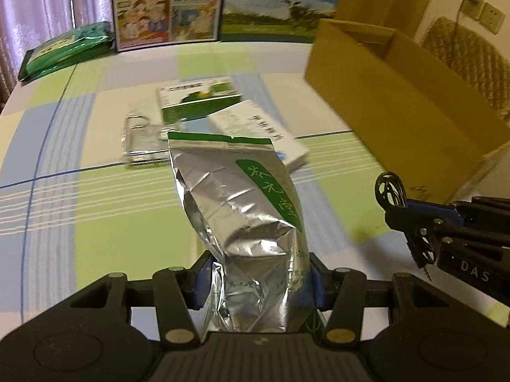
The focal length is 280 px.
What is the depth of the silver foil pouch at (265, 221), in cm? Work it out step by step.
Real size: about 5.2 cm
Opposite edges: (203, 242), (301, 209)
Size in the image = sqrt((301 - 203)^2 + (242 - 209)^2) = 103 px
Depth = focal length * real size / size in the image = 280 * 5.2 / 103 = 14.1 cm
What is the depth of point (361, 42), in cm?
45.4
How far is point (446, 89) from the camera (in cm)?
41.5
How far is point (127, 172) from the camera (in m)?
0.305
